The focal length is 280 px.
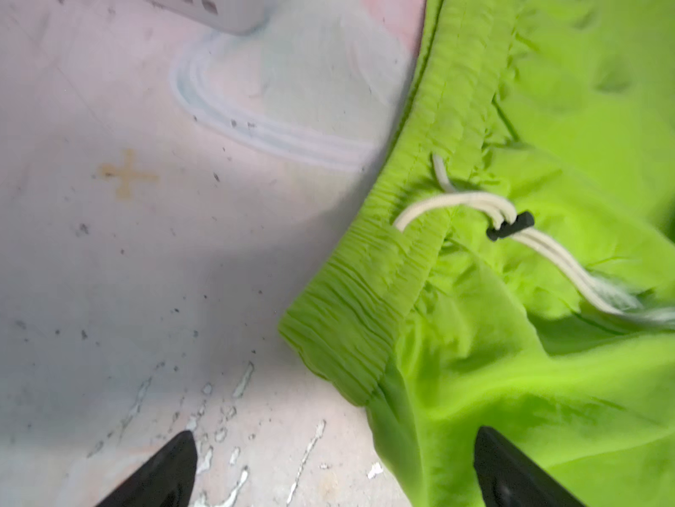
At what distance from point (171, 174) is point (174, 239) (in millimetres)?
30

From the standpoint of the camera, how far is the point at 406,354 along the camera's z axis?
143 mm

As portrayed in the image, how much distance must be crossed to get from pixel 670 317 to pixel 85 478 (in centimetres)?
33.1

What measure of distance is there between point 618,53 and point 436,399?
0.283 meters

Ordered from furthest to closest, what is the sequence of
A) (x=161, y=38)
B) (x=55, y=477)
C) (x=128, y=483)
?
(x=161, y=38)
(x=55, y=477)
(x=128, y=483)

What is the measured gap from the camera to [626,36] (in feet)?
0.787

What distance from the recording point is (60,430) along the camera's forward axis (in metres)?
0.112

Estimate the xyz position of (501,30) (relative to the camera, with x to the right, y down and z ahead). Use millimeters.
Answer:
(109, -137, 201)

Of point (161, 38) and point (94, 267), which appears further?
point (161, 38)

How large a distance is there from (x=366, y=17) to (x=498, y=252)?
158mm

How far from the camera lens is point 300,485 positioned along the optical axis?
13.2 centimetres

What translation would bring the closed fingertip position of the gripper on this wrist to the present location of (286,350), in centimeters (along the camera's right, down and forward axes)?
(-2.4, -1.2, 5.1)

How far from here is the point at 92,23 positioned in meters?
0.144

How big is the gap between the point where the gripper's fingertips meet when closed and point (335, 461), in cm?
6.3

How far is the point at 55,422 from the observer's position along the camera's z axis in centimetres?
11.2

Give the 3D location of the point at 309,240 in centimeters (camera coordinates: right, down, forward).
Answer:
(-1.5, -0.6, 15.4)

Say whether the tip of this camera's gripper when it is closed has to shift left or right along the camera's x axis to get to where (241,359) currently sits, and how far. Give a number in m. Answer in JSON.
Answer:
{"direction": "left", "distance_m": 0.045}

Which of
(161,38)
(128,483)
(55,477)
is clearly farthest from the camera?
(161,38)

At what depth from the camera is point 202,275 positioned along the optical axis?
0.137 m

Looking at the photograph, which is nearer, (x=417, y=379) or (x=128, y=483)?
(x=128, y=483)

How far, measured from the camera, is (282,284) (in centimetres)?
14.6

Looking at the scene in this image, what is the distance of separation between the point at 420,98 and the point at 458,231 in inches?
3.01

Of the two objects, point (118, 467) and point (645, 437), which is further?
point (645, 437)

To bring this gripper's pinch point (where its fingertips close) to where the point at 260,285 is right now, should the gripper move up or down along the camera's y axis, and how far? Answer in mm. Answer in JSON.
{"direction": "up", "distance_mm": 42}

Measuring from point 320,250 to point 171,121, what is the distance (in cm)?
9.5

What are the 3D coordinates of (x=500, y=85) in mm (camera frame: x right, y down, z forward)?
(109, -103, 200)

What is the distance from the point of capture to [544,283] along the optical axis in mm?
176
